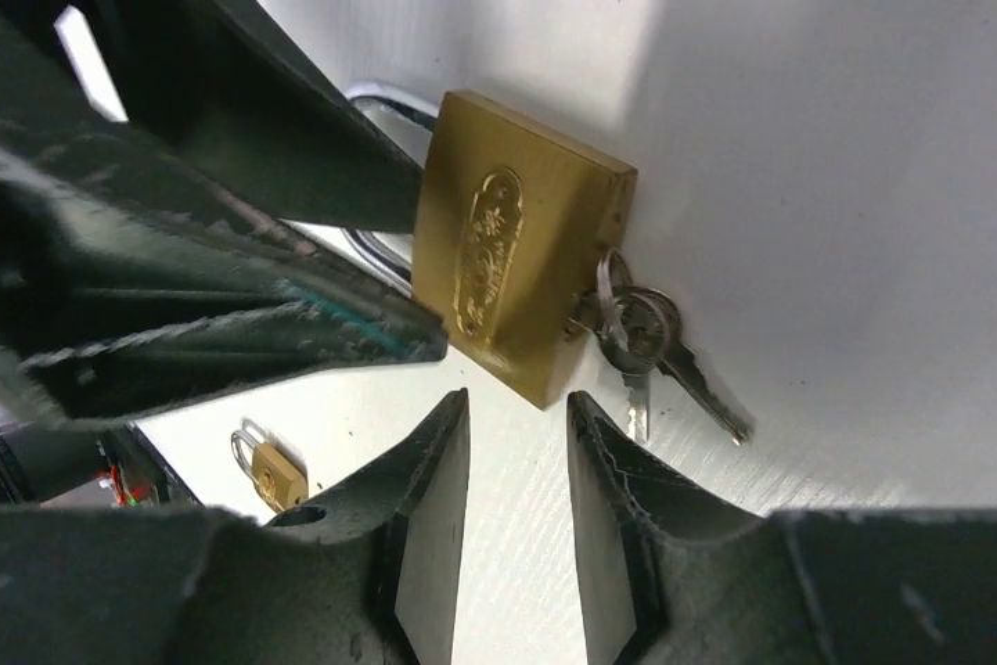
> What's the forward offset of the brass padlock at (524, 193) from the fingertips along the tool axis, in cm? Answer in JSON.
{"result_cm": 2.7}
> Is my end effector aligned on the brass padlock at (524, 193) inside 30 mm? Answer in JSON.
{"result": false}
